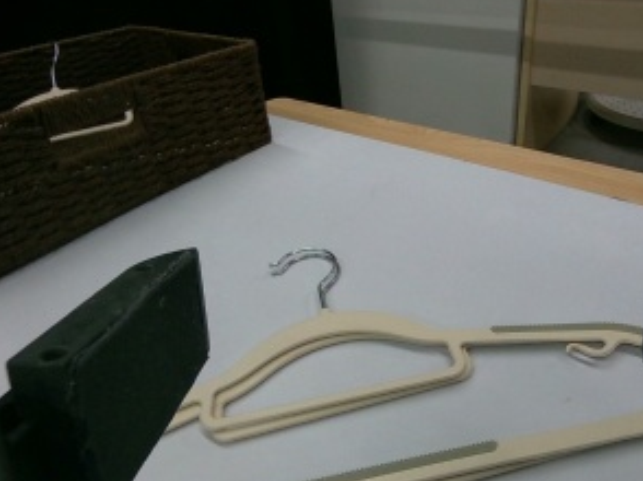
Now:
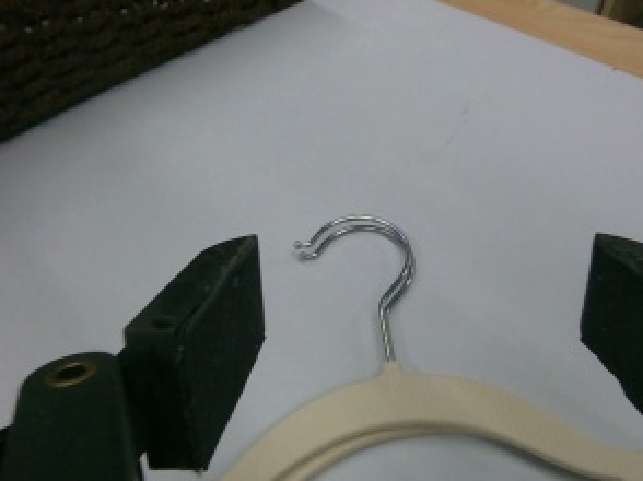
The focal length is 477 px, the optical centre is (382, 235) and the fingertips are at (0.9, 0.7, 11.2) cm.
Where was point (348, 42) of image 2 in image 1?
[299, 163]
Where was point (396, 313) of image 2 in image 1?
[330, 292]
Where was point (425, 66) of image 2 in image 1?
[348, 171]
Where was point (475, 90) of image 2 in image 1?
[379, 180]
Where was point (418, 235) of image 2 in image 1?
[343, 255]
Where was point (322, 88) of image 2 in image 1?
[283, 189]
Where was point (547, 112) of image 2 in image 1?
[423, 187]
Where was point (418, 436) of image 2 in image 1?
[339, 340]
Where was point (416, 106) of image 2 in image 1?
[342, 192]
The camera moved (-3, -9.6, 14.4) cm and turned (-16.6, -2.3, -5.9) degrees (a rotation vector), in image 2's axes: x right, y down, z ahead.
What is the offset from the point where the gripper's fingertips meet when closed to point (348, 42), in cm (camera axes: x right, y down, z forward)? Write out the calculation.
Match in image 1: (299, 163)
Lens distortion: small
Corrected for the turn = (299, 163) rotated by (16.6, 2.3, 5.9) degrees = (328, 4)
Shift in y = 4 - 42 = -38 px
Pixels from centre = 4 - 235 = -231 px
Depth = (focal length * move down - pixels from centre * move ahead) / shift = (477 * (-9.6) - (-231) * 14.4) / (-38) = (-4579.2 - (-3326.4)) / (-38) = -1252.8 / (-38) = 33.0 cm
Right of the camera = (x - centre x) * depth / focal length = (348 - 382) * 33.0 / 477 = -2.4 cm
Down from the camera = (y - centre y) * depth / focal length = (42 - 235) * 33.0 / 477 = -13.4 cm
Offset = (right, down, depth) - fingertips = (-2.4, -13.4, 33.0) - (0.9, 0.7, 11.2) = (-3.3, -14.1, 21.8) cm
Between the fingers? no
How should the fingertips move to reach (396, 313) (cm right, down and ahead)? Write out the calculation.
Match in image 1: (330, 292)
Lens distortion: small
Corrected for the turn = (330, 292) rotated by (16.6, 2.3, 5.9) degrees = (351, 148)
Shift in y = 148 - 313 = -165 px
Pixels from centre = 148 - 235 = -87 px
Depth = (focal length * move down - pixels from centre * move ahead) / shift = (477 * (-9.6) - (-87) * 14.4) / (-165) = (-4579.2 - (-1252.8)) / (-165) = -3326.4 / (-165) = 20.2 cm
Right of the camera = (x - centre x) * depth / focal length = (396 - 382) * 20.2 / 477 = 0.6 cm
Down from the camera = (y - centre y) * depth / focal length = (313 - 235) * 20.2 / 477 = 3.3 cm
Offset = (right, down, depth) - fingertips = (0.6, 3.3, 20.2) - (0.9, 0.7, 11.2) = (-0.3, 2.6, 9.0) cm
Between the fingers? no
